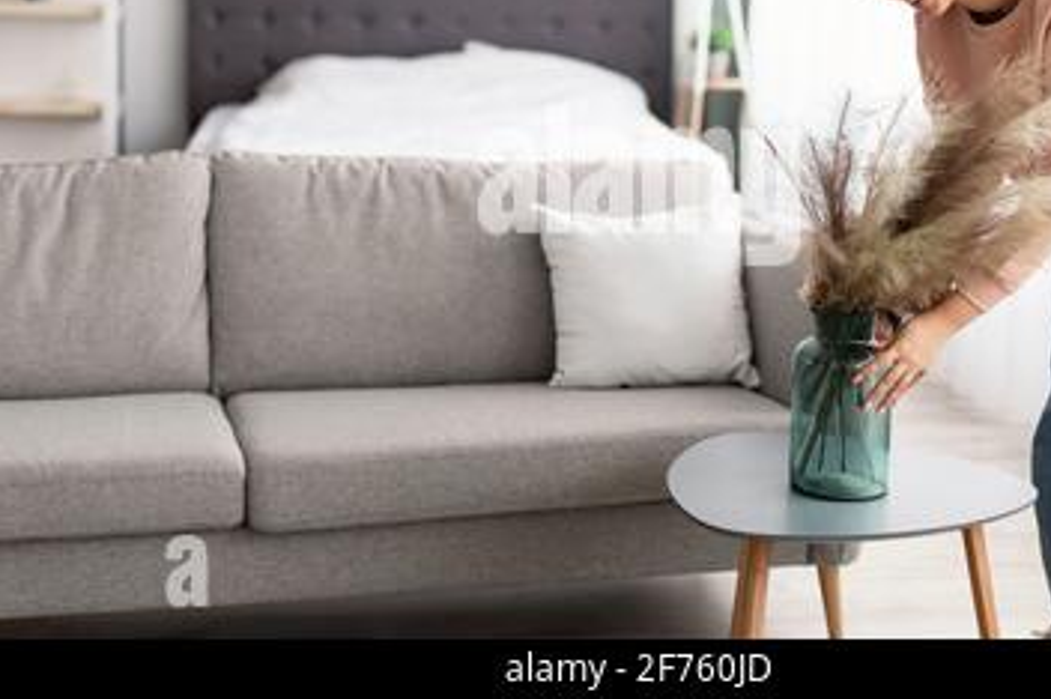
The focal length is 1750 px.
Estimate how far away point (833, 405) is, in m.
2.221
